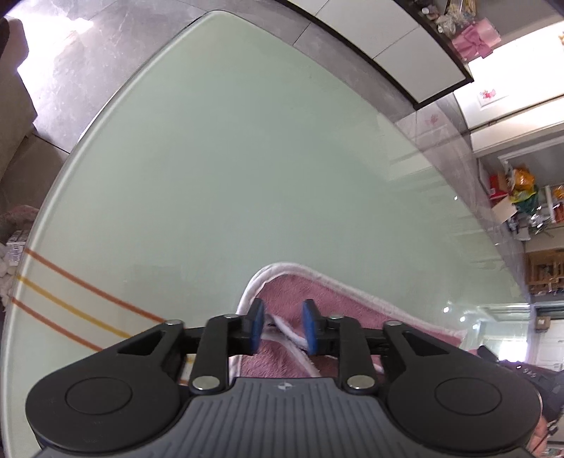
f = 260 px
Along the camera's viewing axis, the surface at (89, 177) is 15 centimetres out.
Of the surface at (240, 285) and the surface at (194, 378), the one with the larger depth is the surface at (240, 285).
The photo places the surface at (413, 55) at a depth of 104 centimetres.
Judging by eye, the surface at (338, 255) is 24 centimetres from the camera.
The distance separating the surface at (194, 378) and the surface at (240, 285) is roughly 13 centimetres.
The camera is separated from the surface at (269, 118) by 22 centimetres.
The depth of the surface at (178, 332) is 9 centimetres.
